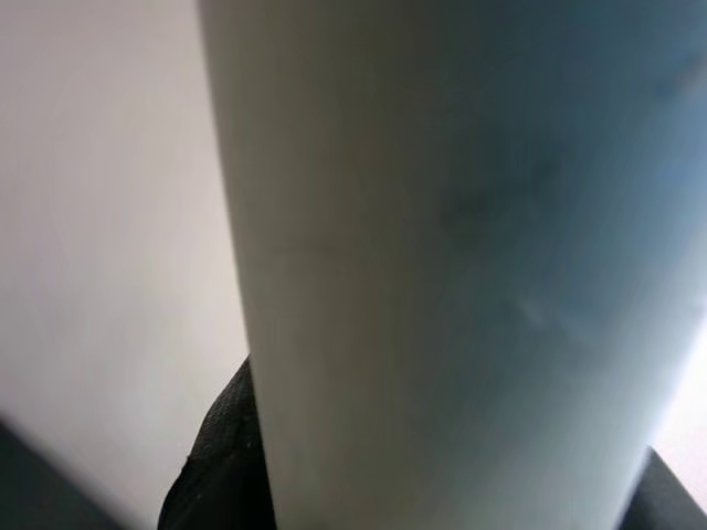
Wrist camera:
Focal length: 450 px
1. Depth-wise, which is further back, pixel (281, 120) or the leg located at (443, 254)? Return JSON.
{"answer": "pixel (281, 120)"}
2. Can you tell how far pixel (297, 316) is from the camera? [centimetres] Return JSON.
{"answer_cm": 5.4}
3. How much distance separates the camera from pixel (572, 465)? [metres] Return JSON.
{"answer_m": 0.052}
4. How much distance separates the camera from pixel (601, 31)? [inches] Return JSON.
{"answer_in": 1.7}
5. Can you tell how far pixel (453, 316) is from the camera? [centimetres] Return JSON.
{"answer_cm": 4.7}
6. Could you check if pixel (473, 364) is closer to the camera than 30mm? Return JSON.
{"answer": false}
